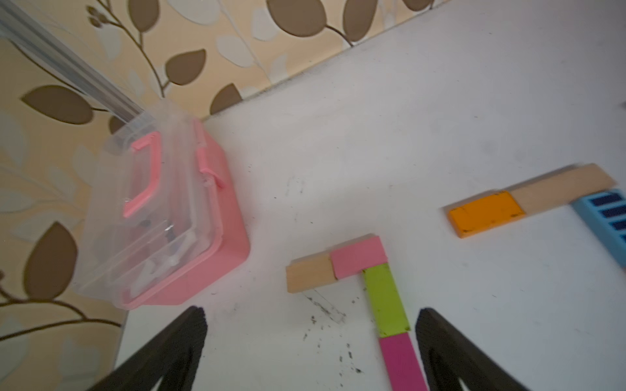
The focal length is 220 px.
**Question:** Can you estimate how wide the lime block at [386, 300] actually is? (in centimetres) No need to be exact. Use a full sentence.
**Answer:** The width of the lime block at [386, 300] is 3 cm.

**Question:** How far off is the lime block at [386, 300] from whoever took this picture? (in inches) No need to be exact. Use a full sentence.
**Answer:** From the viewpoint of this photo, the lime block at [386, 300] is 9 in away.

